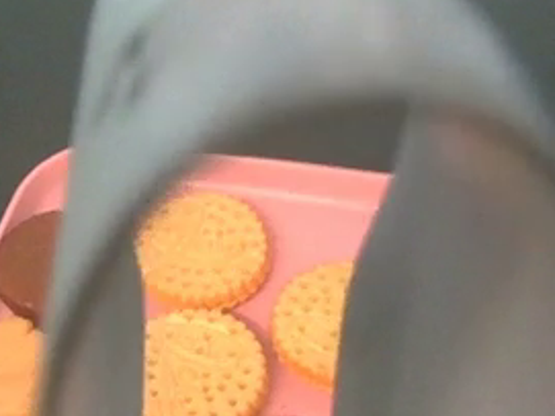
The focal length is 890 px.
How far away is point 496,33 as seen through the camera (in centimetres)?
37.5

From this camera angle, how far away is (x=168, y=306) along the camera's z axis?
0.29 meters

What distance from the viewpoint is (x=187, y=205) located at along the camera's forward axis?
0.32 m

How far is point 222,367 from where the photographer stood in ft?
0.90

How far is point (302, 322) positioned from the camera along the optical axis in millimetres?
284
